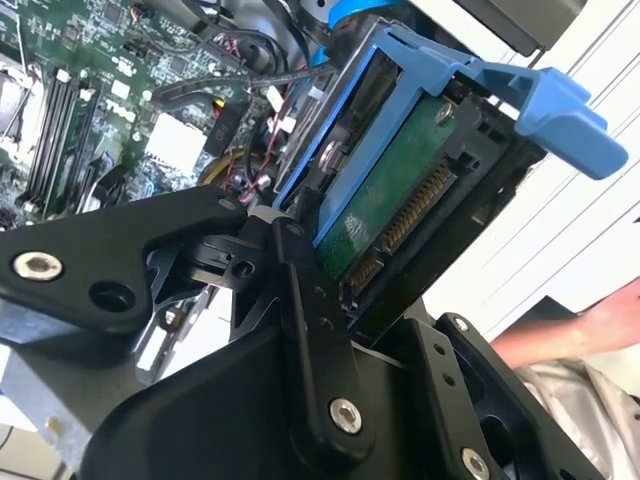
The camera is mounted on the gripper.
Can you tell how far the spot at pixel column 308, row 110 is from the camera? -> 281 millimeters
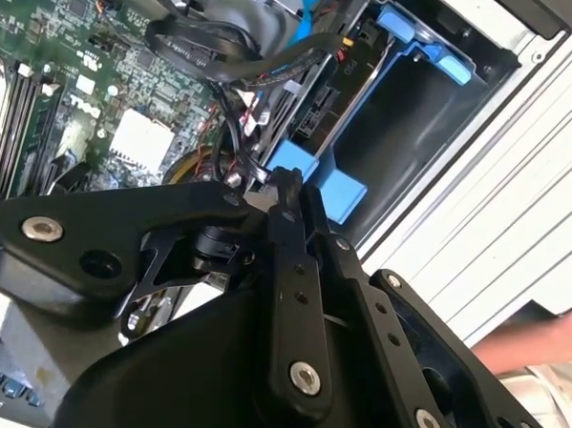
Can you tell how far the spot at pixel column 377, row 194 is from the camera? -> 221 millimeters
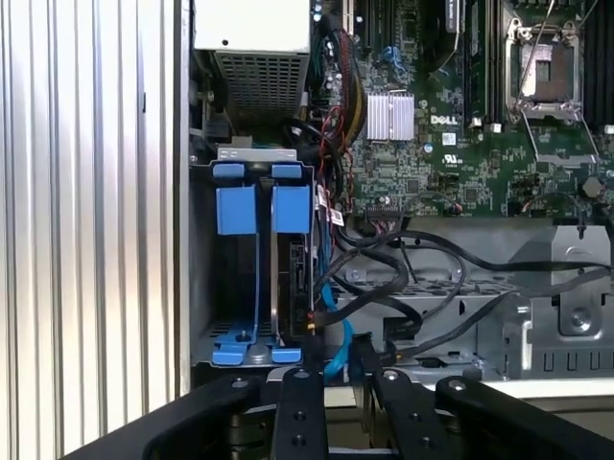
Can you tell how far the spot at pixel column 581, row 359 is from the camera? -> 291 millimeters
